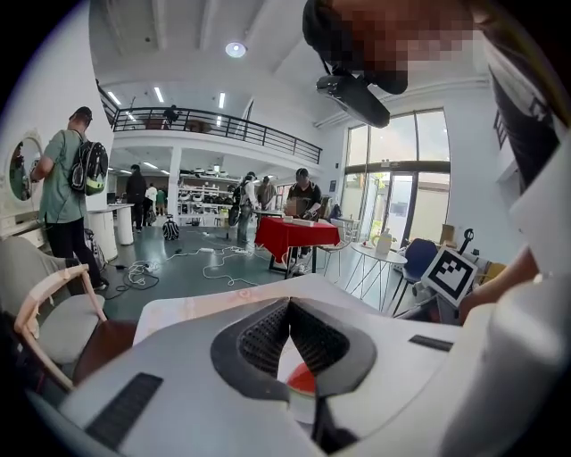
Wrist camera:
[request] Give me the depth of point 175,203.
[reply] 303 centimetres.
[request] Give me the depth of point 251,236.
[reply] 333 centimetres.
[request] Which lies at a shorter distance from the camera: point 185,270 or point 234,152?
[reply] Point 185,270.
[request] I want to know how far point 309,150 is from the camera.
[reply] 500 centimetres.
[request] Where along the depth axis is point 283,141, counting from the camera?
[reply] 444 centimetres.
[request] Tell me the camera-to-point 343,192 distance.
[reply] 477 centimetres.
